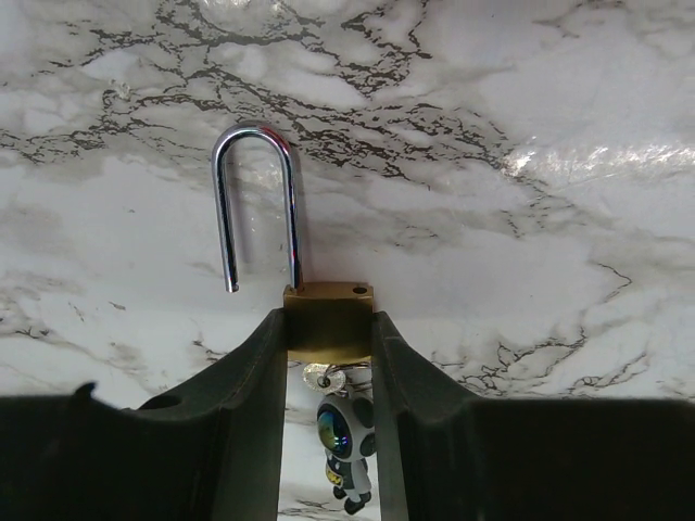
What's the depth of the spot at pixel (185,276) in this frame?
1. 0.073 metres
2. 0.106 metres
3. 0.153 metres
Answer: 3. 0.153 metres
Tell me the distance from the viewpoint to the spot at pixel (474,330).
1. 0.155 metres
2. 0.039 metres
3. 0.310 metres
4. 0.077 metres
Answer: 1. 0.155 metres
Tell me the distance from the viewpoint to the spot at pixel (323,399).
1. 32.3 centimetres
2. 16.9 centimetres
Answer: 2. 16.9 centimetres
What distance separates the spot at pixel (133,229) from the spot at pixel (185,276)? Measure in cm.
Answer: 2.3 centimetres
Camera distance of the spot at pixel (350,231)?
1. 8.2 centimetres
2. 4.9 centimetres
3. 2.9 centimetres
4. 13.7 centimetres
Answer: 4. 13.7 centimetres
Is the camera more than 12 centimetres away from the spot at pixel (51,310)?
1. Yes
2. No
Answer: 1. Yes
